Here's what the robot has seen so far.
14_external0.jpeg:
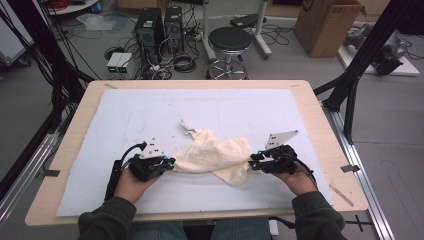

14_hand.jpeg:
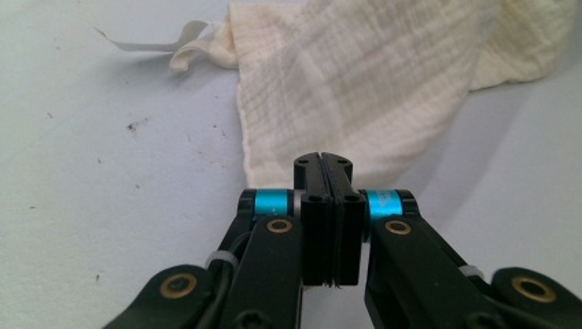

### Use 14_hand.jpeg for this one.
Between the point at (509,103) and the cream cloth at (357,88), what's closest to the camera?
the cream cloth at (357,88)

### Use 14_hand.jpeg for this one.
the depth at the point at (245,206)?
3.4 inches

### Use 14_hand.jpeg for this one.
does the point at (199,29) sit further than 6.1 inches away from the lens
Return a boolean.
true

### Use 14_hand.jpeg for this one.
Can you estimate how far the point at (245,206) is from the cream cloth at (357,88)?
3.8 inches

